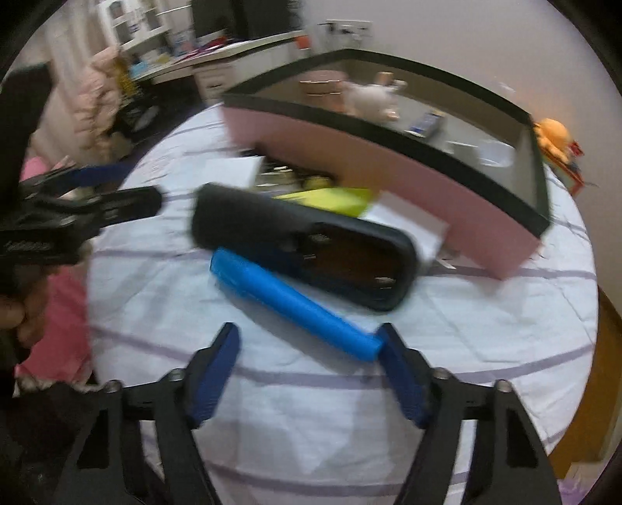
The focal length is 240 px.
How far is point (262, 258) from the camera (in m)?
0.137
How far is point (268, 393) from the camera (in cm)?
10.7
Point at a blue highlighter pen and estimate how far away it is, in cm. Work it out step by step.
Location: (236, 272)
Opposite edges: (287, 318), (301, 293)
Apparent size = √((301 − 287)² + (318 − 293)²) = 29 px
True size ≈ 1.4 cm
Distance = focal length × true size ÷ apparent size = 240 × 1.4 ÷ 29 = 11.6 cm
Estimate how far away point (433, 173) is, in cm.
11.6
